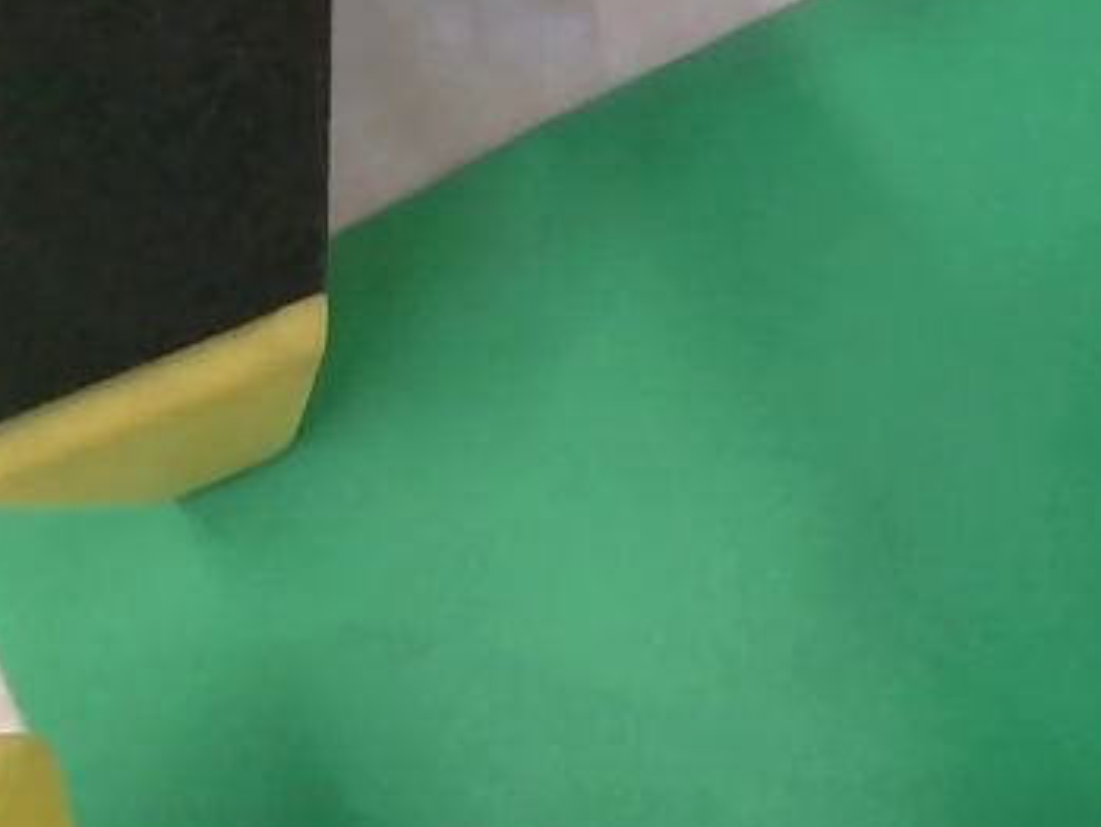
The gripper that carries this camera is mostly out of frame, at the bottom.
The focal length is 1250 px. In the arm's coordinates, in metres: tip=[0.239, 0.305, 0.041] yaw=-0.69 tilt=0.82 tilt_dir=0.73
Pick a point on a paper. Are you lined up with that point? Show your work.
Paper: at (906, 411)
Where the gripper would land if lowered vertically: (545, 798)
Offset right in the picture ≈ 0.040 m
Offset up in the picture ≈ 0.041 m
Picture right, in the arm's axes = (cos(yaw), sin(yaw)) = (cos(-0.69), sin(-0.69)) = (0.771, -0.637)
Picture up, in the arm's axes = (-sin(yaw), cos(yaw)) = (0.637, 0.771)
Move = offset right × picture right + offset up × picture up = 0.040 × (0.771, -0.637) + 0.041 × (0.637, 0.771) = (0.057, 0.006) m
New position = tip + move = (0.239, 0.305) + (0.057, 0.006) = (0.296, 0.311) m
Length of the move = √(0.057² + 0.006²) = 0.057 m
Lined up (within 0.02 m)? 0.057 ≥ 0.02, so no
